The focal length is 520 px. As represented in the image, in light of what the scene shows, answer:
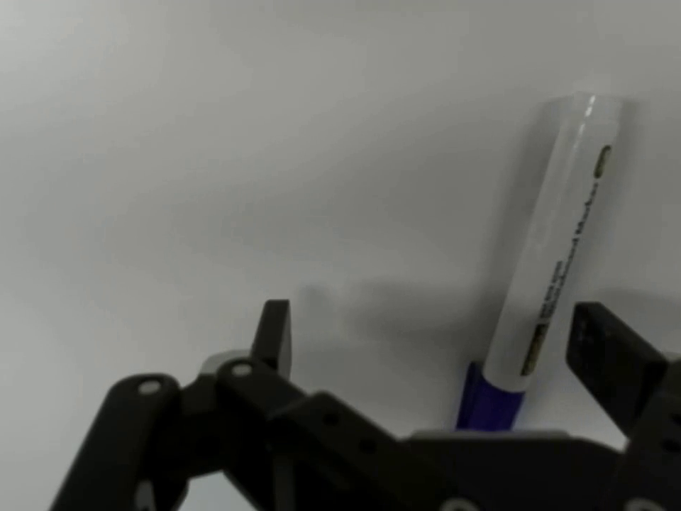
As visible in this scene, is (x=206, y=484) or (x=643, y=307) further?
(x=206, y=484)

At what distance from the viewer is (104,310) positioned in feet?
0.653

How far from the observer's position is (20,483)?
0.795 feet

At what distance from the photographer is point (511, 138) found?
0.156 meters

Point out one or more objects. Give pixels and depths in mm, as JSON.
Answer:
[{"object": "barrel", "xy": [552, 242], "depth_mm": 156}]

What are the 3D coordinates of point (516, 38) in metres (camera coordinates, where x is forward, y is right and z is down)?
(0.146, 0.049, -0.061)

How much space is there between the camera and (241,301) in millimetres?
190

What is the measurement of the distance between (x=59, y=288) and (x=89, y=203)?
0.039m

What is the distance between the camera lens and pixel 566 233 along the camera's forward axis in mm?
154

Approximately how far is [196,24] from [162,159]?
44 millimetres

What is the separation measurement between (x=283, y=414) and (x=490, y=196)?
103 millimetres

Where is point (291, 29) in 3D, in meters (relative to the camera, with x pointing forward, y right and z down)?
(0.153, -0.014, -0.066)

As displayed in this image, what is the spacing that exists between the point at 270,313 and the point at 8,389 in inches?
5.90

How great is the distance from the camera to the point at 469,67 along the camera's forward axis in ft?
0.493

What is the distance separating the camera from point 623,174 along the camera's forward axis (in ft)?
0.513

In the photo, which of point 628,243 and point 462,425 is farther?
point 462,425

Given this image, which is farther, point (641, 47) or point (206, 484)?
point (206, 484)

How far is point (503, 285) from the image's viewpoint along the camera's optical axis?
17.4 cm
